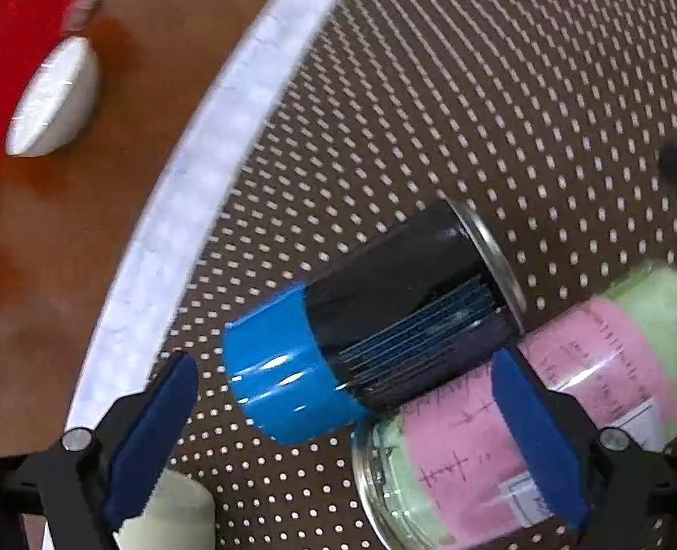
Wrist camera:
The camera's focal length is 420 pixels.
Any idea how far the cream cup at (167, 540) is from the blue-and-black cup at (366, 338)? 16.1 cm.
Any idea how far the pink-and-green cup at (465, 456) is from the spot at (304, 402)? 6.5 cm.
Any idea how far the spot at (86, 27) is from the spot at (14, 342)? 54.2 cm.
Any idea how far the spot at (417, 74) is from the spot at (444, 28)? 4.3 cm.
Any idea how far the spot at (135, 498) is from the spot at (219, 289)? 19.3 cm.
